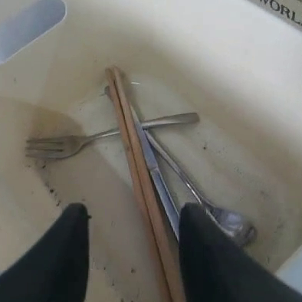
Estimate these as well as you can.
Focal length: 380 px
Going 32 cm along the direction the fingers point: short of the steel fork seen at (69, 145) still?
no
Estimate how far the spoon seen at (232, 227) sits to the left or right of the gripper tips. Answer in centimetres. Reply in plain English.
The side offset from the fingertips to the spoon seen at (232, 227) works out to 7.4 cm to the right.
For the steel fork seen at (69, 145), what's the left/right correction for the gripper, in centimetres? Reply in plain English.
The left-right offset of the steel fork seen at (69, 145) with respect to the end effector is 5.7 cm to the left.
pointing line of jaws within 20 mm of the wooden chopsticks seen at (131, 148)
no
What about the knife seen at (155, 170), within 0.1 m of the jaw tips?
no
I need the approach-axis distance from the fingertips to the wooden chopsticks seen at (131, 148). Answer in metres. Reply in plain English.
Along where the gripper points, the separation between its tips and the wooden chopsticks seen at (131, 148) is 0.199 m.
